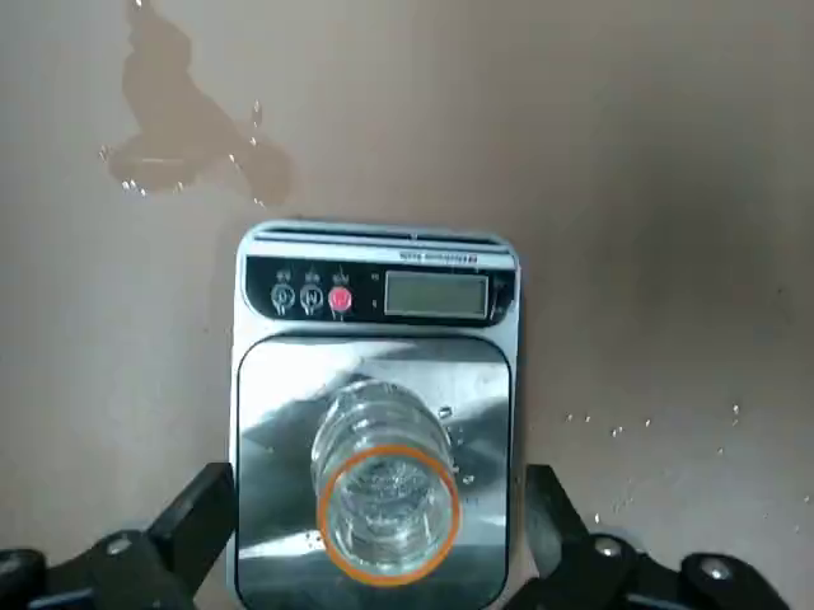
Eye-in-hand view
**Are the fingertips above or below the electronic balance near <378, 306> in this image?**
below

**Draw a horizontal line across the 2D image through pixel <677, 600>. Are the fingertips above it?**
yes

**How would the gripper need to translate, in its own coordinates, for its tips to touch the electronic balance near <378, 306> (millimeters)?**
9 mm to the left, then 40 mm up, then 105 mm forward

